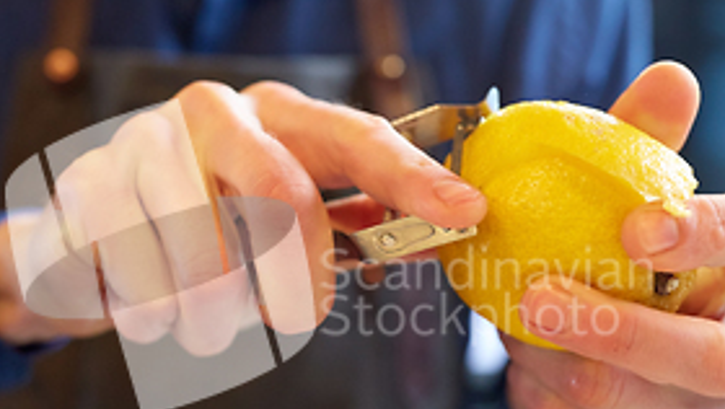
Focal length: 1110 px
Question: Checking: how far is the metal peeler @ 415,226 from my camera right now? Use centimeters. No need to be exact. Reply in plain English.
Answer: Looks like 32 cm.

Question: Check whether the width of the yellow lemon @ 563,210 is under 5.4 cm.
Answer: no

Question: How far is the yellow lemon @ 563,210 from where the picture was taken? Use centimeters. No need to be exact. Reply in plain English.
Answer: Depth: 33 cm.

